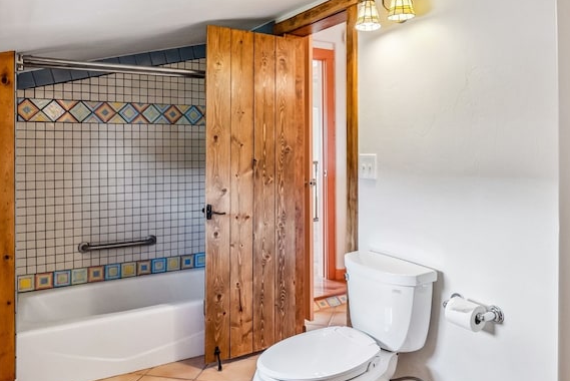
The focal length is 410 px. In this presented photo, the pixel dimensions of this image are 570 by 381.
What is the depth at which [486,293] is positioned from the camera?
1534 mm

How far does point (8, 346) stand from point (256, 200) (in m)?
1.43

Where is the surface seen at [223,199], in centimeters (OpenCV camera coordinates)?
(-35, 5, 237)

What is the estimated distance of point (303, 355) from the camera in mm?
1604

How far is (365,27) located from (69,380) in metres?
2.30

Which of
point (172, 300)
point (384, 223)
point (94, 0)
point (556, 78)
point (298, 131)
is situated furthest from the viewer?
point (172, 300)

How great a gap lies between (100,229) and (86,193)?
26cm

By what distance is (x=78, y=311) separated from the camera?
2.74 m

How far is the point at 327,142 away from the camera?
3.85 meters

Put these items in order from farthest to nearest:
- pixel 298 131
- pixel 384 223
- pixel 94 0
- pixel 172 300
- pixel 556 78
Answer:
pixel 172 300
pixel 298 131
pixel 384 223
pixel 94 0
pixel 556 78

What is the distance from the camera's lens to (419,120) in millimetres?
1798

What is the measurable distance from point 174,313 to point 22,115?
5.08ft

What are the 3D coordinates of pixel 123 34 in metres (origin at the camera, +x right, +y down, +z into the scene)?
(-0.87, -0.84, 2.26)

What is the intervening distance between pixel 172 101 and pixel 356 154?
159 cm

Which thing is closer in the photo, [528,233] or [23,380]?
[528,233]

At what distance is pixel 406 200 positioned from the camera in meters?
1.87

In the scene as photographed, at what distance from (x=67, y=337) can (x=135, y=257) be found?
873mm

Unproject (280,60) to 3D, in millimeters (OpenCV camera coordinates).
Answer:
(-24, -792, 2524)

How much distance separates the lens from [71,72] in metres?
2.73

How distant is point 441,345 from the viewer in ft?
5.67

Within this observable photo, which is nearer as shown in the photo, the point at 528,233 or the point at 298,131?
the point at 528,233

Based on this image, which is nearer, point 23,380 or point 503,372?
point 503,372

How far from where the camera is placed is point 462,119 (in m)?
1.61
